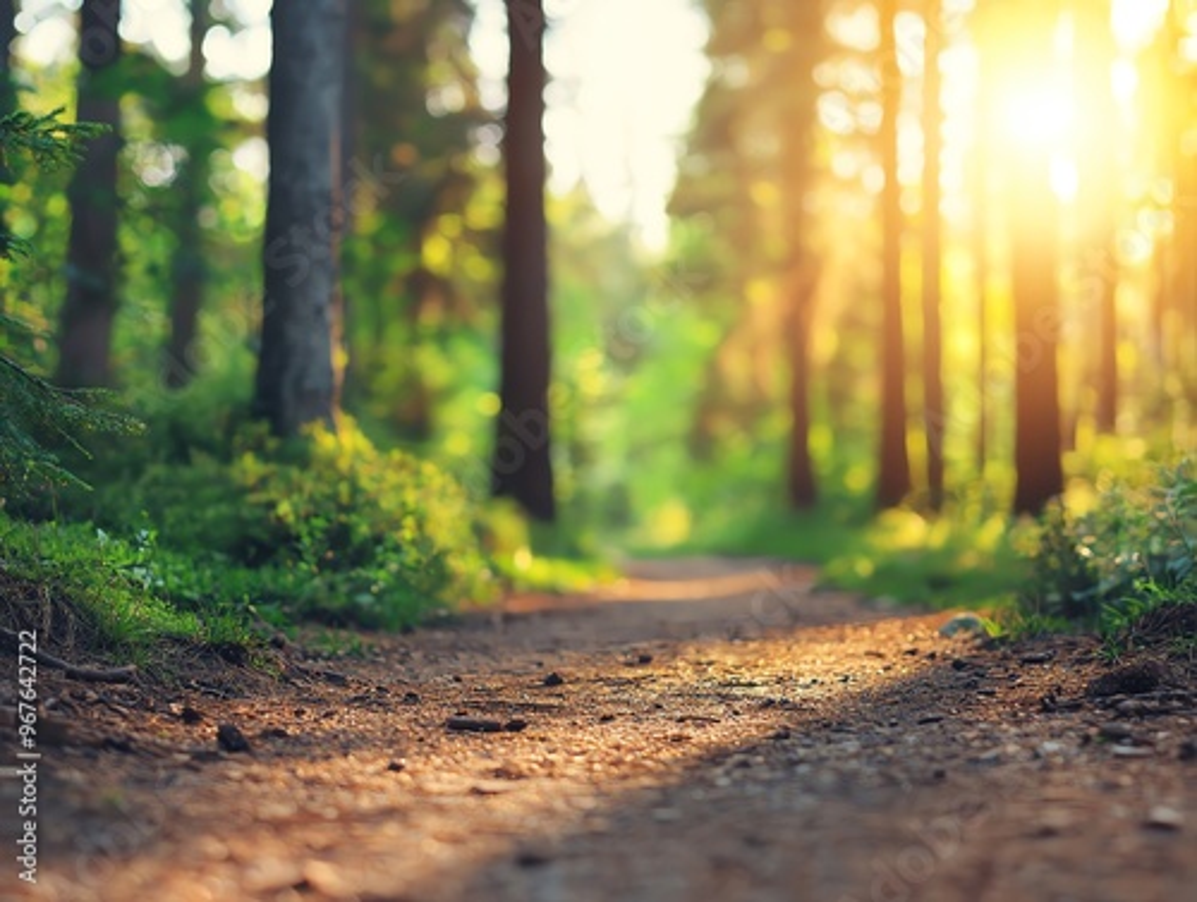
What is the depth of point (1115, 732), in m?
5.459
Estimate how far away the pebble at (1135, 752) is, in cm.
510.5
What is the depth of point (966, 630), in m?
9.492
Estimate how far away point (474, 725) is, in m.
6.344
